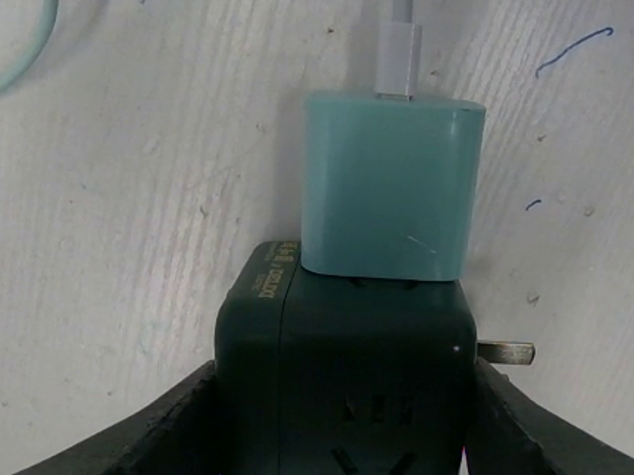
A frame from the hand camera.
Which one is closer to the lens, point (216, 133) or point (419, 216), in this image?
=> point (419, 216)
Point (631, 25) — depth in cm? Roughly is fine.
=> 15cm
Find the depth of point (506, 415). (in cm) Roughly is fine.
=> 10cm
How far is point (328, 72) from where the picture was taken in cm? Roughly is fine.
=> 16cm
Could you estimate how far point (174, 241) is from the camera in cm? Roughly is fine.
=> 18cm
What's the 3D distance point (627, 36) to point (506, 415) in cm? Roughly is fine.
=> 12cm
